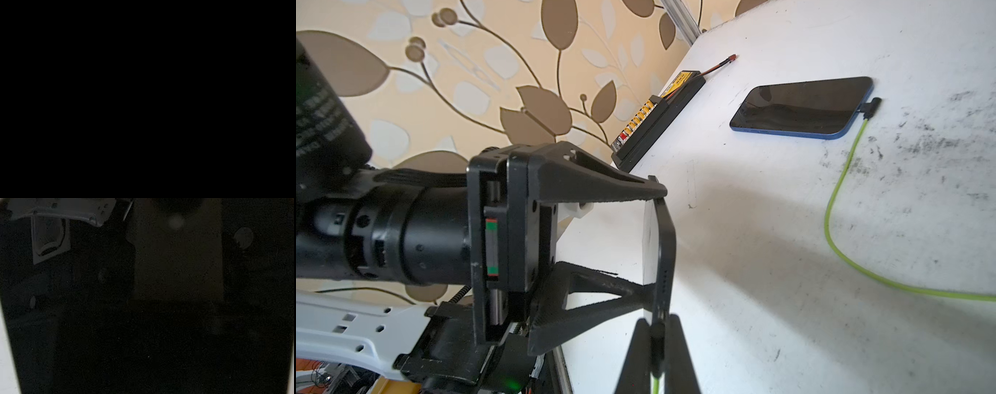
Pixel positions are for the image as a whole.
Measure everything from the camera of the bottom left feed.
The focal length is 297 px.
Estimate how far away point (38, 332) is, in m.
0.08
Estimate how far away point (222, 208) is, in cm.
6.6
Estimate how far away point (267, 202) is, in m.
0.07
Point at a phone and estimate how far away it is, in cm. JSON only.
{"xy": [149, 343], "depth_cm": 7.6}
